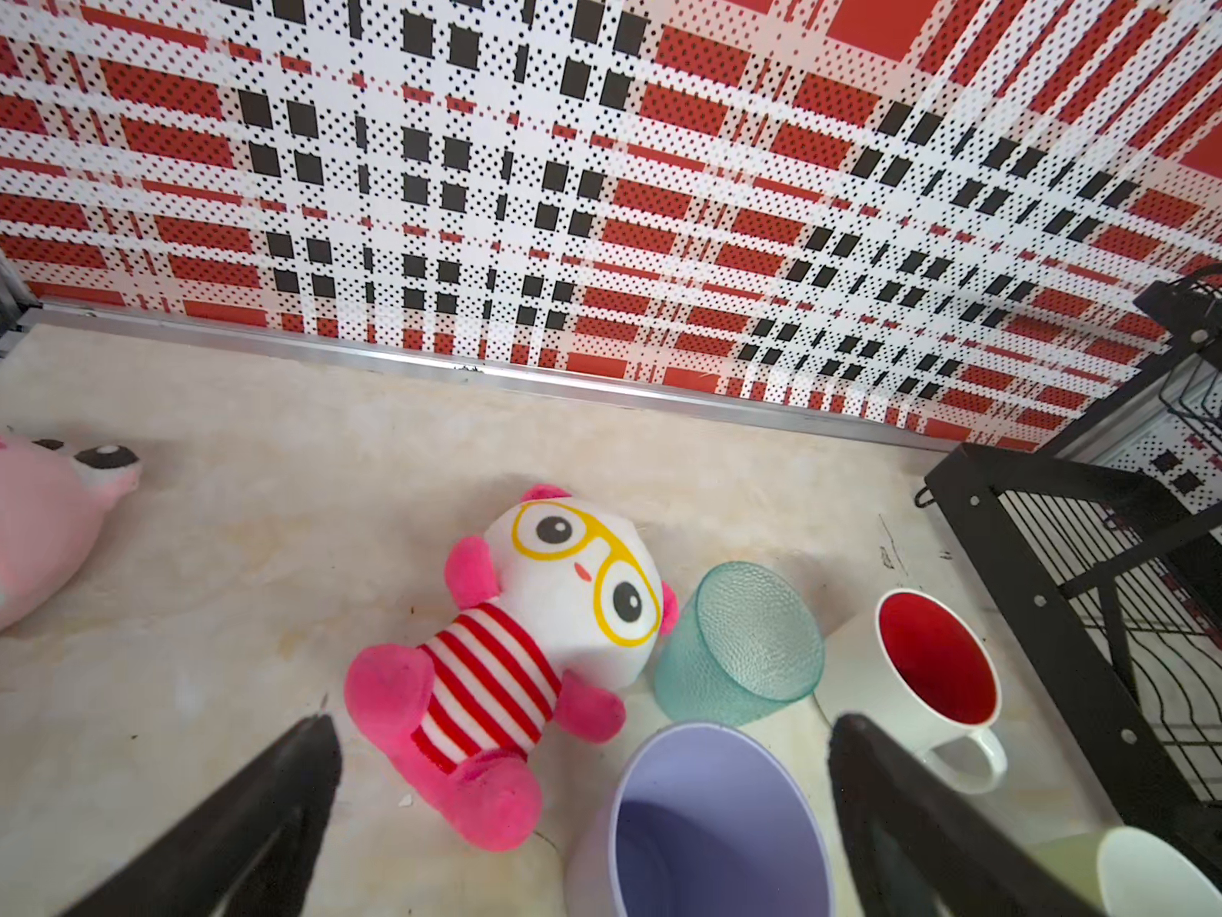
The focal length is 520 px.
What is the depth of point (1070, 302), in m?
0.564
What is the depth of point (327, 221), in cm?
43.3
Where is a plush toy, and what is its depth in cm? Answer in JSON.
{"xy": [564, 598], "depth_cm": 29.0}
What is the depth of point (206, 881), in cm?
6.6
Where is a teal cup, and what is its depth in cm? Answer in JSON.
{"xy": [743, 649], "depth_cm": 27.6}
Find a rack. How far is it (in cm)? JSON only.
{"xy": [1097, 524], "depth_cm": 60.0}
